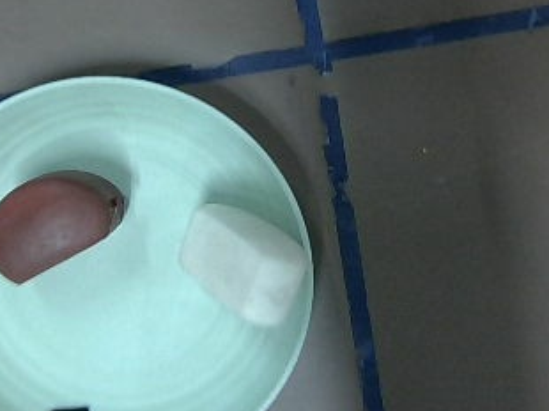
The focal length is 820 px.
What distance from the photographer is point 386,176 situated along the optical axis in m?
0.423

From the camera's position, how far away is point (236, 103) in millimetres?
418

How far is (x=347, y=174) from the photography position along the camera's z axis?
42.4 cm

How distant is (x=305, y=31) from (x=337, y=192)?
0.278 ft

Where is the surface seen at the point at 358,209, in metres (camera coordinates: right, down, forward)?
(0.044, 0.002, 0.429)

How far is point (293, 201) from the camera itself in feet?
1.293

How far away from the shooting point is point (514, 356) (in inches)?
17.54

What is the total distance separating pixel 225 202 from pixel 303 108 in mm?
63

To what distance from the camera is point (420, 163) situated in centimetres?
42.0

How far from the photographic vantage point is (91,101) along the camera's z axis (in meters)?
0.390

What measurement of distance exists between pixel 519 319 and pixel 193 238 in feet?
0.587

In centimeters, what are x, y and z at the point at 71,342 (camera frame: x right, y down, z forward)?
(-10.6, 7.2, 43.6)

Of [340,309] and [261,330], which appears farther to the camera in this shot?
[340,309]

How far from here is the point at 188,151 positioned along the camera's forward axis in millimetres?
397

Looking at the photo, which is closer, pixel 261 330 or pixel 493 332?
pixel 261 330

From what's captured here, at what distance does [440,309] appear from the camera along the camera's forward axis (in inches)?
17.33

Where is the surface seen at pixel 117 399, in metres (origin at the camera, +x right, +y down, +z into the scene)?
(-0.082, 0.101, 0.437)

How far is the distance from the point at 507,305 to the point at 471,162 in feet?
0.261

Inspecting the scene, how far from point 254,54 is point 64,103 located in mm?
96

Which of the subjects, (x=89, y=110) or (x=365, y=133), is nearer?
(x=89, y=110)

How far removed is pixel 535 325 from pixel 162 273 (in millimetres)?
197
